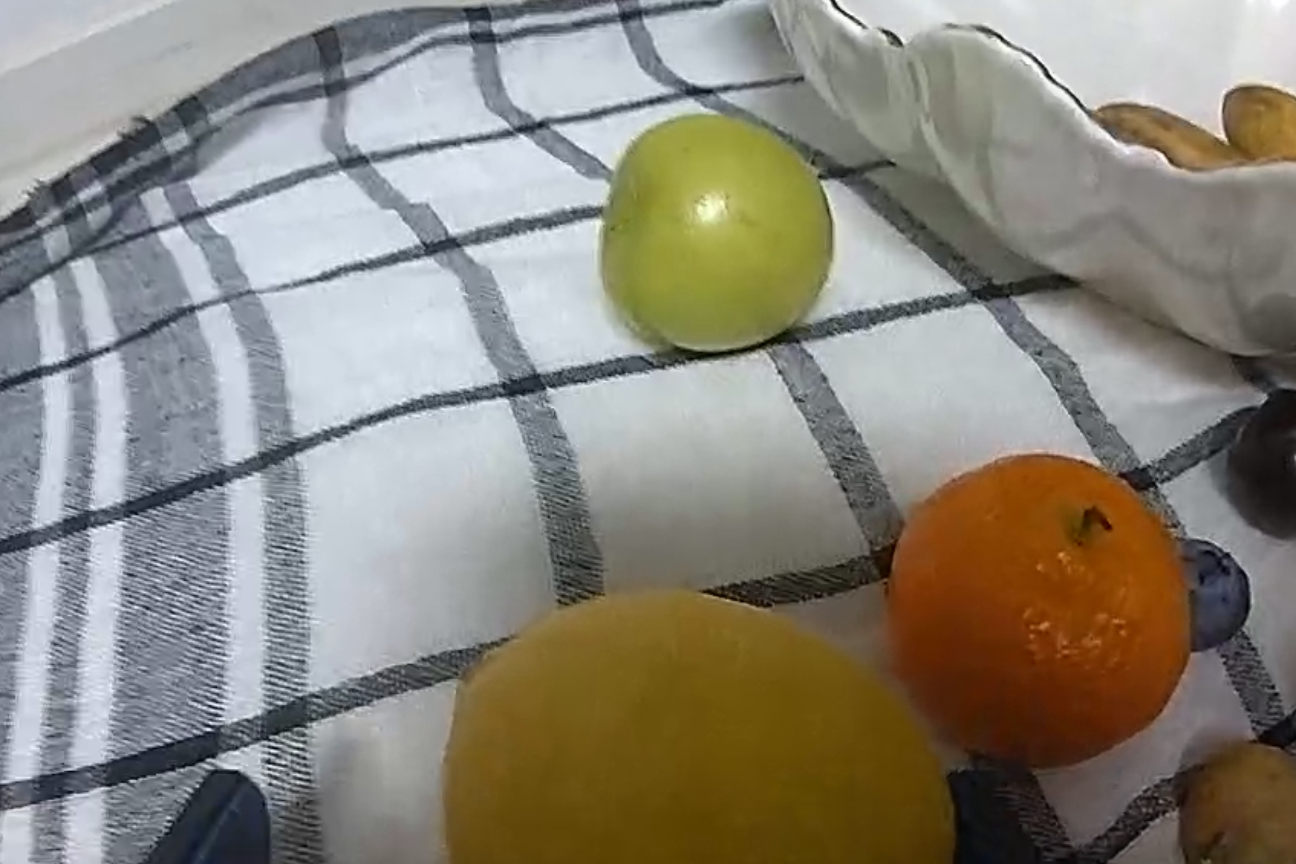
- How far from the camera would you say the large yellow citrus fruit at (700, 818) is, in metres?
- 0.086 m.
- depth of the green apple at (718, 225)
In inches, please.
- 6.6 in.
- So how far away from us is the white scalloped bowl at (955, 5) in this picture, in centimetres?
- 27.3 cm.
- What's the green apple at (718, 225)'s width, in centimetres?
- 4.6 cm.
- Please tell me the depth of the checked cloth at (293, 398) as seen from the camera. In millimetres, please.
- 202 mm.
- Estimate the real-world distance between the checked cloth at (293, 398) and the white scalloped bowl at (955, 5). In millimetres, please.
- 256 mm.
